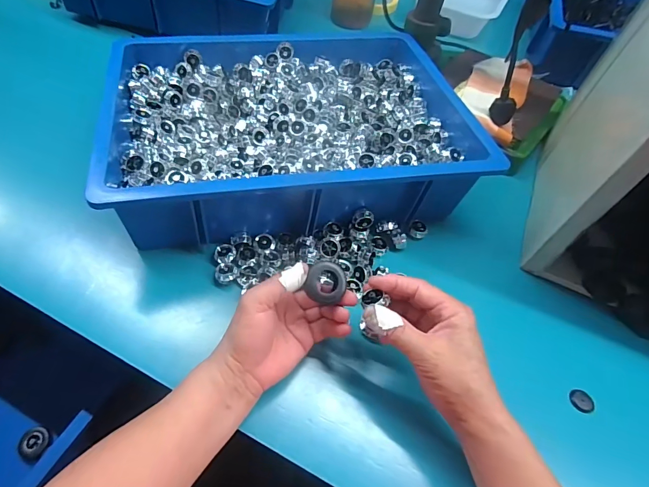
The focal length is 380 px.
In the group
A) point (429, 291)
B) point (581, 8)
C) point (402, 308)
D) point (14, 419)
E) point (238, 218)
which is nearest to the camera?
point (429, 291)

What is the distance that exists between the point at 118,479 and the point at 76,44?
32.85 inches

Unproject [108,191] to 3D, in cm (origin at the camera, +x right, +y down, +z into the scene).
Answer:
(-20.7, -5.0, 33.8)

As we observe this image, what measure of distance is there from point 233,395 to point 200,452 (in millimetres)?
48

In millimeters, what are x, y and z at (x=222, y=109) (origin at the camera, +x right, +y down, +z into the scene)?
(-147, -192, 516)

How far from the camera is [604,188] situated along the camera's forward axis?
38.3cm

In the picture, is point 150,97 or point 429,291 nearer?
point 429,291

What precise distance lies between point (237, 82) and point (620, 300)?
0.56 meters

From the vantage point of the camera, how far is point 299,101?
0.52 meters

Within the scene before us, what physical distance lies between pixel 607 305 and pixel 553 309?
0.191ft

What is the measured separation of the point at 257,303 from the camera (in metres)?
0.32

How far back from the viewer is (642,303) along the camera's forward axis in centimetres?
46.6

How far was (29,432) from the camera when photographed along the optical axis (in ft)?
1.67

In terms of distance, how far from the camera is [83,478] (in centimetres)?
26.4

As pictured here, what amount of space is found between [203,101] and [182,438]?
0.41m

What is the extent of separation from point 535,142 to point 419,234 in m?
0.27

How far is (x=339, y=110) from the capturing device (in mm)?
523

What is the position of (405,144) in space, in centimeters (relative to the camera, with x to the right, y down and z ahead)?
(10.9, -13.8, 52.7)

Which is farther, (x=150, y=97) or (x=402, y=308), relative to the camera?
(x=150, y=97)

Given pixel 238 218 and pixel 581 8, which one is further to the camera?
pixel 581 8

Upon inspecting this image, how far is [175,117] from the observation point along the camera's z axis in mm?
487

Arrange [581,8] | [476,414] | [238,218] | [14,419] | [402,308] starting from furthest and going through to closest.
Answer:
1. [581,8]
2. [14,419]
3. [238,218]
4. [402,308]
5. [476,414]

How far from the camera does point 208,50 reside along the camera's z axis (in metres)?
0.54
